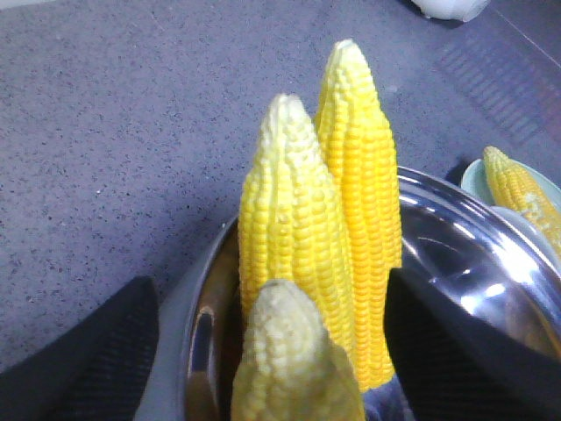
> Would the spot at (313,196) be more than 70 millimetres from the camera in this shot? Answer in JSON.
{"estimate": true}
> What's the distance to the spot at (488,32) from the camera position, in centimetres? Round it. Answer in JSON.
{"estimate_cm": 74}
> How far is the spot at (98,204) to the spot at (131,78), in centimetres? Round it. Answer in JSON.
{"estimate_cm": 13}
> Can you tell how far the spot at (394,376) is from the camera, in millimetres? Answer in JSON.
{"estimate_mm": 288}
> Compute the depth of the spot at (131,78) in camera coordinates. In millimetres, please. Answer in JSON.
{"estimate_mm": 381}
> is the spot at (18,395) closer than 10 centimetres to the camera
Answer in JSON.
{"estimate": true}
